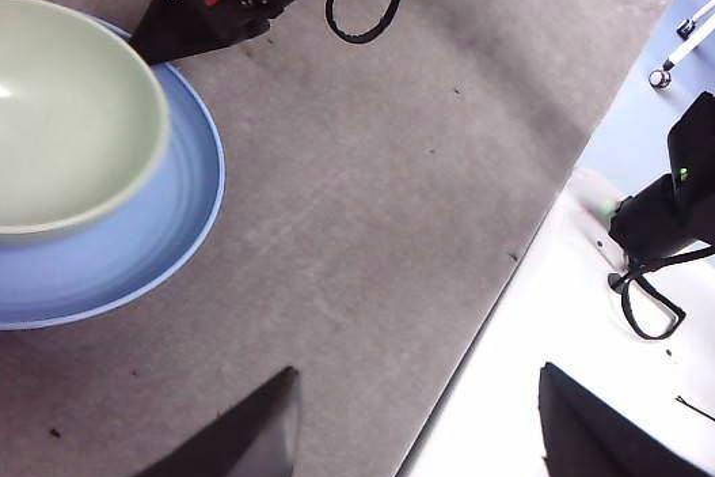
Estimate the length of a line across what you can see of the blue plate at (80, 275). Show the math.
Physical span ≈ 16.1 cm
Edges: (2, 330), (212, 123)
Span in pixels = √((212 − 2)² + (330 − 123)²) = 295 px
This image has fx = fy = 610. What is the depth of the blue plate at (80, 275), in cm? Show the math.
Depth = focal length × physical span ÷ span in pixels = 610 × 16.1 ÷ 295 = 33.3 cm
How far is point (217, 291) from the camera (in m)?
0.360
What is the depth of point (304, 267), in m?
0.394
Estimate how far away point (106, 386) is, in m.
0.309
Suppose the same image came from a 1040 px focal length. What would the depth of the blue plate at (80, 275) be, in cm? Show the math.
Depth = focal length × physical span ÷ span in pixels = 1040 × 16.1 ÷ 295 = 56.8 cm
